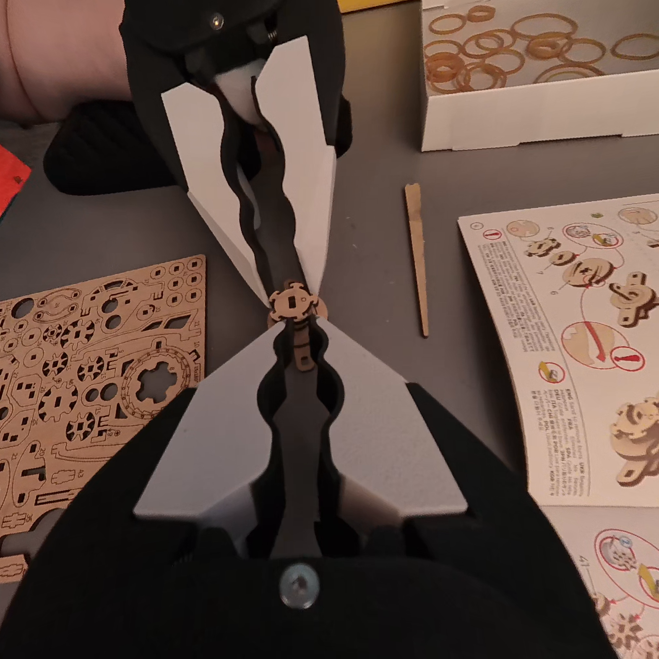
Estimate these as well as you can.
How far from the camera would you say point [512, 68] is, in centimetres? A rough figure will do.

Estimated at 26 centimetres.

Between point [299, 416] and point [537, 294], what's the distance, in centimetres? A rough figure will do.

About 12 centimetres, straight-line.

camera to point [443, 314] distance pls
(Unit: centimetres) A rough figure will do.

About 18 centimetres from the camera.

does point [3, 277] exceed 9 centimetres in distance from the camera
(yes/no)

Yes.

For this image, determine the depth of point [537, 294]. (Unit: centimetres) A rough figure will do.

Looks like 16 centimetres.

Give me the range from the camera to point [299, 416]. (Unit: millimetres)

Depth: 157 millimetres.

